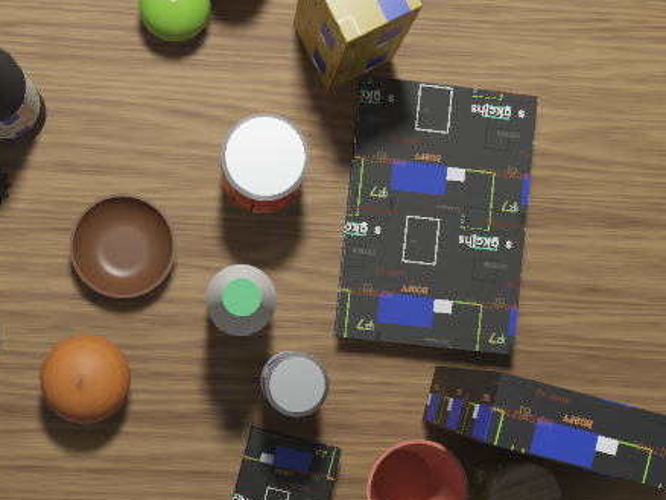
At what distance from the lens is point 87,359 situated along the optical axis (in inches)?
42.45

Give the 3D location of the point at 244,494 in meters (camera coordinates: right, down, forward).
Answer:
(-0.079, 0.218, 1.119)

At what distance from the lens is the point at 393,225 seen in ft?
3.78

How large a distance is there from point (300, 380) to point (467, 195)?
0.25 metres

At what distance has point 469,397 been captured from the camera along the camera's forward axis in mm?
977

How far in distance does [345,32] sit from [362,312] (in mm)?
271

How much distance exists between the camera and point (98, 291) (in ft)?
3.69

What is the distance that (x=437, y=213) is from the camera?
3.793 ft

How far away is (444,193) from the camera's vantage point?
1.16 meters

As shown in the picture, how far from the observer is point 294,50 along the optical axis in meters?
1.18

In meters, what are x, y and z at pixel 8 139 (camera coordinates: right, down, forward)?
(-0.285, -0.097, 1.119)

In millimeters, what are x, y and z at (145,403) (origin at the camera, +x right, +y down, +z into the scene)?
(-171, 140, 1147)

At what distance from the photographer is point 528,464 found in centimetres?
103.7

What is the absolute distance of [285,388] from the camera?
102.5cm
